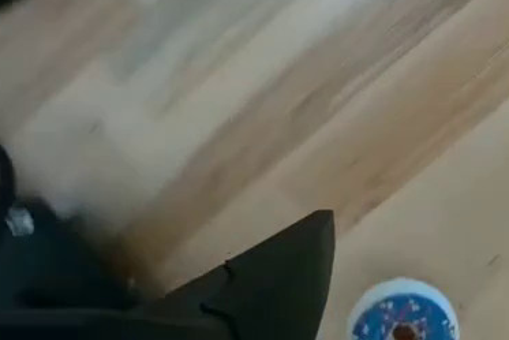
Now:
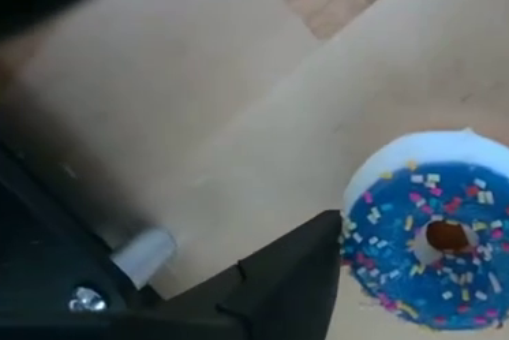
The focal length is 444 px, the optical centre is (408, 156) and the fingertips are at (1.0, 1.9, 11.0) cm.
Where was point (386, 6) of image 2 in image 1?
[367, 223]
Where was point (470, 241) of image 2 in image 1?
[415, 333]
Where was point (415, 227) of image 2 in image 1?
[386, 330]
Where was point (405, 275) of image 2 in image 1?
out of view
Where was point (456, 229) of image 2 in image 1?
[408, 328]
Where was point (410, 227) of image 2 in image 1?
[384, 331]
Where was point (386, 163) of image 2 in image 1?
[370, 306]
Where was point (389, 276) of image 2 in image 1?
out of view
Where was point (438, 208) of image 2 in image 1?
[396, 318]
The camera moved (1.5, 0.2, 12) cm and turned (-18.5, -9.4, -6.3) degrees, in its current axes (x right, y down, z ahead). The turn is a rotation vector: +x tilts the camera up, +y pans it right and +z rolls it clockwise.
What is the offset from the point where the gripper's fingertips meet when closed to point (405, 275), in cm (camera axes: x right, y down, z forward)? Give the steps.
In image 1: out of view, so can't triangulate
Estimated depth ≈ 10.2 cm
Right of the camera = (x - centre x) * depth / focal length = (405 - 408) * 10.2 / 444 = -0.1 cm
Down from the camera = (y - centre y) * depth / focal length = (275 - 156) * 10.2 / 444 = 2.7 cm
From the fingertips = (right, down, depth) - fingertips = (-0.1, 2.7, 10.2) - (1.0, 1.9, 11.0) = (-1.1, 0.8, -0.8) cm
Between the fingers? yes
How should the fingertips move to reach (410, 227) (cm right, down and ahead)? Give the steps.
In image 1: (384, 331)
Lens distortion: too large to triangulate
Estimated depth ≈ 9.7 cm
Right of the camera = (x - centre x) * depth / focal length = (410 - 408) * 9.7 / 444 = 0.0 cm
Down from the camera = (y - centre y) * depth / focal length = (227 - 156) * 9.7 / 444 = 1.6 cm
From the fingertips = (right, down, depth) - fingertips = (0.0, 1.6, 9.7) - (1.0, 1.9, 11.0) = (-1.0, -0.3, -1.3) cm
Between the fingers? yes
